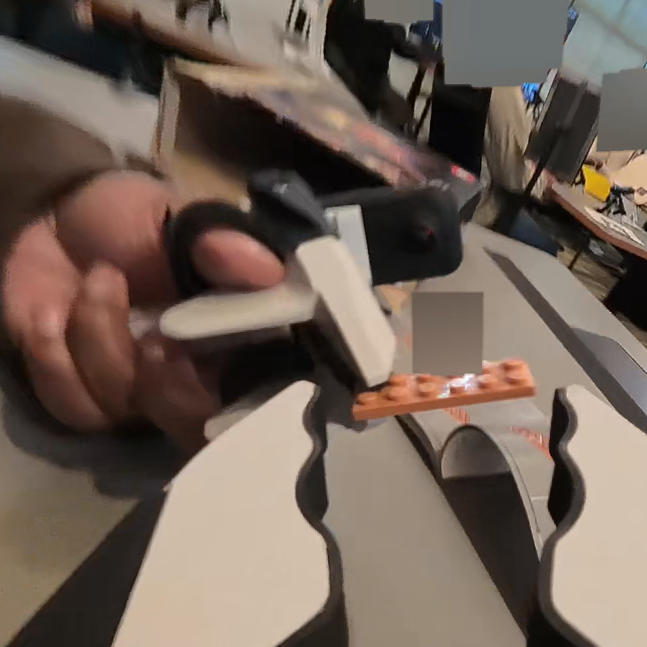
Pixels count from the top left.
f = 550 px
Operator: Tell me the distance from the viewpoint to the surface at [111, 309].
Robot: About 21.1 centimeters from the camera.
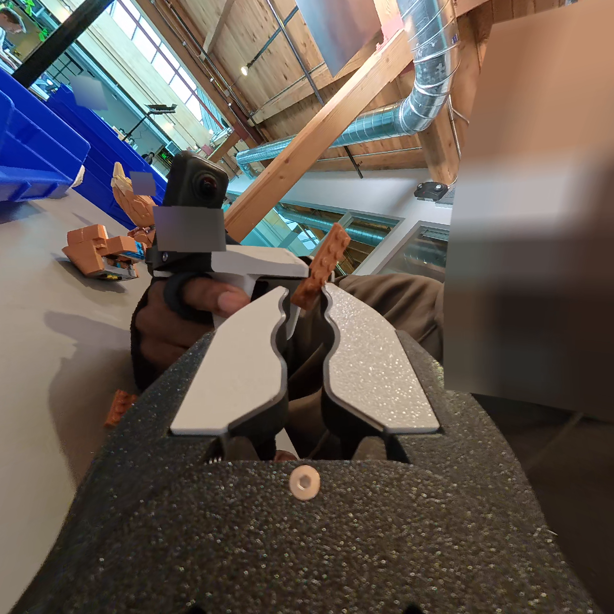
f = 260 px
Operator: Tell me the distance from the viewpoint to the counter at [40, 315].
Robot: About 18.3 centimeters from the camera.
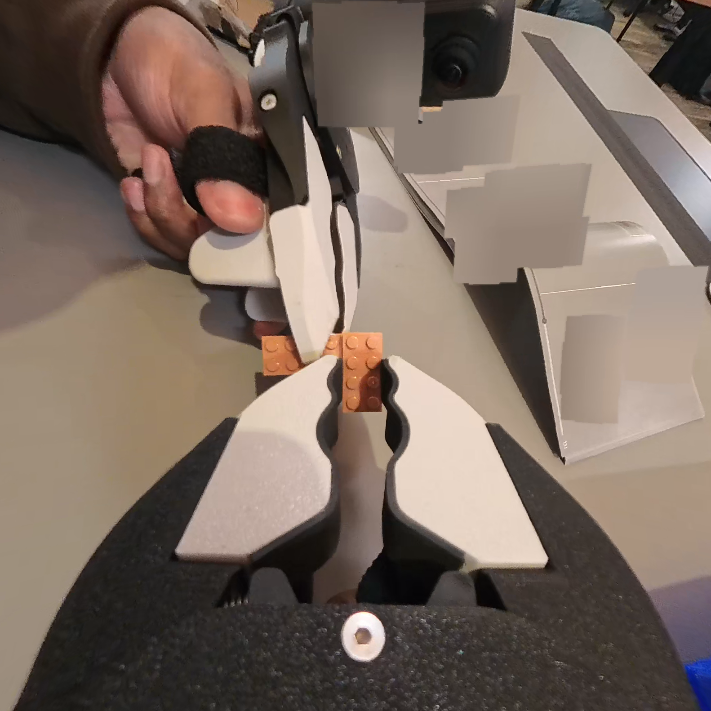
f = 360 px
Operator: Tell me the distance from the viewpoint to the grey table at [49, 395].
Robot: About 17.3 centimeters from the camera.
